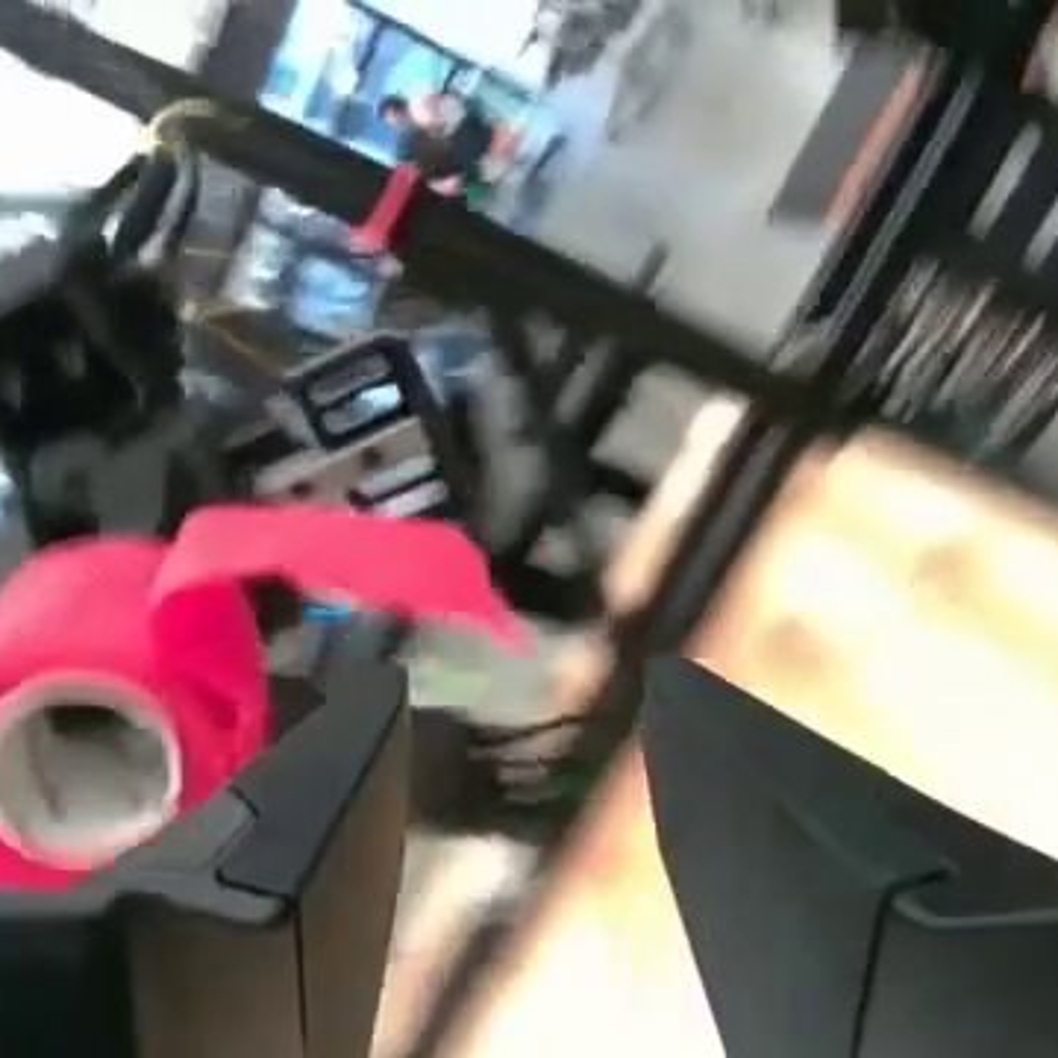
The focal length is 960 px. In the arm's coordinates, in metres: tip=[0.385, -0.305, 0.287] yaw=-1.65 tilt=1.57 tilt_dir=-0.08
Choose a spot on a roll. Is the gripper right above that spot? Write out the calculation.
Roll: pixel (77, 721)
Going straight down, the gripper lands: right of the image
Gap right in the image ≈ -0.049 m
Gap up in the image ≈ 0.029 m
Image right, in the arm's axes = (cos(yaw), sin(yaw)) = (cos(-1.65), sin(-1.65)) = (-0.079, -0.997)
Image up, in the arm's axes = (-sin(yaw), cos(yaw)) = (0.997, -0.079)
Move = gap right * image right + gap up * image up = -0.049 * (-0.079, -0.997) + 0.029 * (0.997, -0.079) = (0.033, 0.047) m
Goal = tip + move = (0.385, -0.305) + (0.033, 0.047) = (0.418, -0.258) m
Distance to move = sqrt(0.033^2 + 0.047^2) = 0.057 m
Lined up (within 0.02 m)? 0.057 >= 0.02, so no
